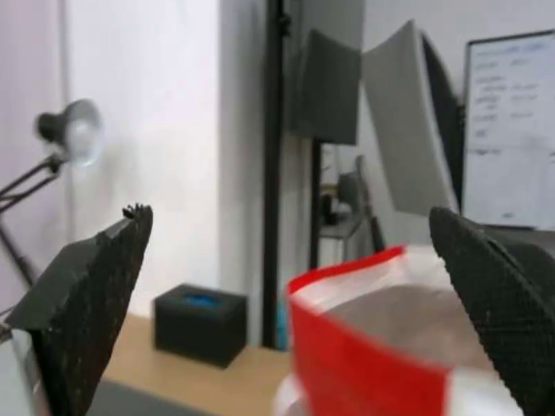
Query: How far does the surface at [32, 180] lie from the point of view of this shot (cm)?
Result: Approximately 105.7 cm.
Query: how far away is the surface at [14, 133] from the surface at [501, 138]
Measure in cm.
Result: Approximately 272.4 cm.
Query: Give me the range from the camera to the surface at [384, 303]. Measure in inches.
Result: Approximately 13.1 in.
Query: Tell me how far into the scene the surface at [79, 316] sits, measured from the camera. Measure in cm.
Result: Approximately 8.1 cm.
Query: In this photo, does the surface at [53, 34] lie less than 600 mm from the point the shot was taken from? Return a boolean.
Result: False
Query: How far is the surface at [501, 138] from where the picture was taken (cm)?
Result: Approximately 237.1 cm.
